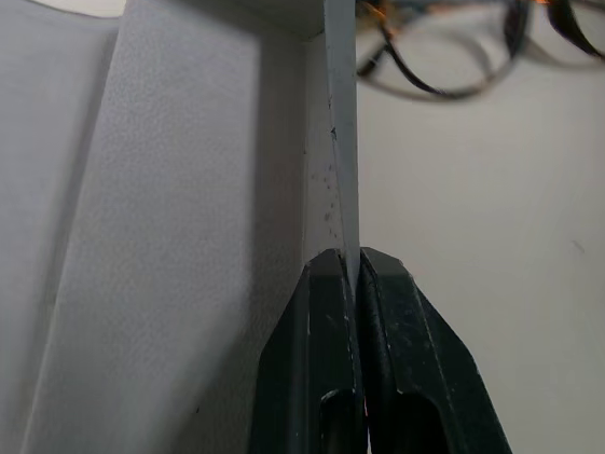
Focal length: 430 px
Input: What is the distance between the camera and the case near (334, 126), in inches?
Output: ~4.5 inches
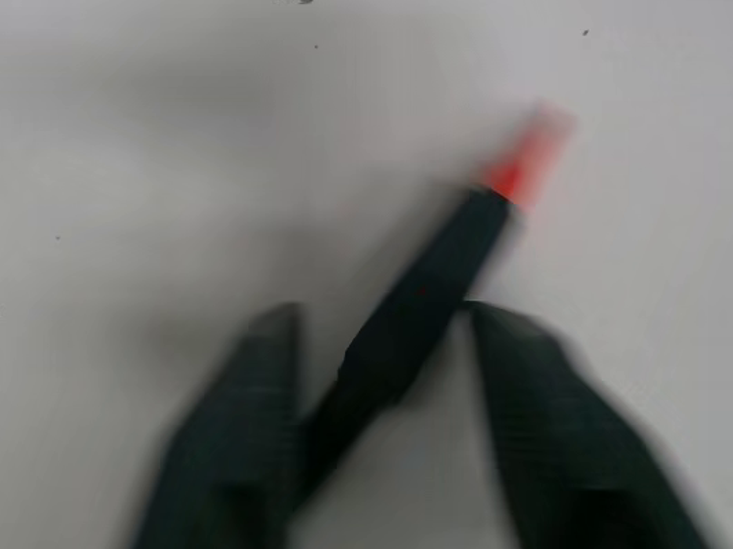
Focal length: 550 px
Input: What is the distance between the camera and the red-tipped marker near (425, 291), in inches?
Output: ~4.1 inches
